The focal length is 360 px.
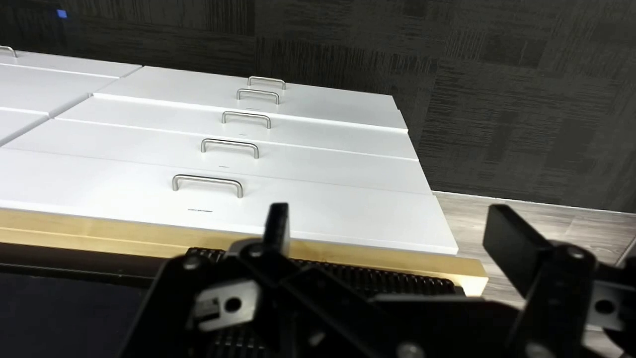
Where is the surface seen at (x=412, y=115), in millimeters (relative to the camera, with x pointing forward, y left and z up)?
(1342, -340, 238)

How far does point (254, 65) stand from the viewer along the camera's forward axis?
4.200ft

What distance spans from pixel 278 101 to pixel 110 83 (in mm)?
463

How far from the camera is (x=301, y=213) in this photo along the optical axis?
1.862 ft

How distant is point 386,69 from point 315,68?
9.64 inches

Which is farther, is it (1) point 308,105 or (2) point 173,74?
(2) point 173,74

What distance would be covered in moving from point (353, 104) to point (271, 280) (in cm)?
99.8

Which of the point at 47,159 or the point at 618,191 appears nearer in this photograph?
the point at 47,159

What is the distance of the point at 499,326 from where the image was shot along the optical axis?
3.42 inches

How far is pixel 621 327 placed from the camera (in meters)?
0.11

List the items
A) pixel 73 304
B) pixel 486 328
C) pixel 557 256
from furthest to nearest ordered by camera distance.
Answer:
1. pixel 73 304
2. pixel 557 256
3. pixel 486 328

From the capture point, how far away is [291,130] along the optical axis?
0.85m

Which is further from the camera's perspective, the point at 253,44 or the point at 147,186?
the point at 253,44

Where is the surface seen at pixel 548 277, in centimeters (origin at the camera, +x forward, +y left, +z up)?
(9.7, -6.1, -2.6)

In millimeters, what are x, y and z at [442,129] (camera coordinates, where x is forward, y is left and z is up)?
(1363, -458, 190)

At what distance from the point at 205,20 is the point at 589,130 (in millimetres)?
1419

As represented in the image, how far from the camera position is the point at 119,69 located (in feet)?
3.65

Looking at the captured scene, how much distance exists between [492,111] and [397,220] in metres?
0.95

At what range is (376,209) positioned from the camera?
1.974ft

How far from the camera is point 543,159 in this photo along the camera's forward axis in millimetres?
1410

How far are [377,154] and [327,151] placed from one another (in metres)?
0.11

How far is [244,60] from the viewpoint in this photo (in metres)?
1.27

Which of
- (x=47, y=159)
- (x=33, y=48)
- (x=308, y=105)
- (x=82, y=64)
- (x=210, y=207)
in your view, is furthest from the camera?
(x=33, y=48)
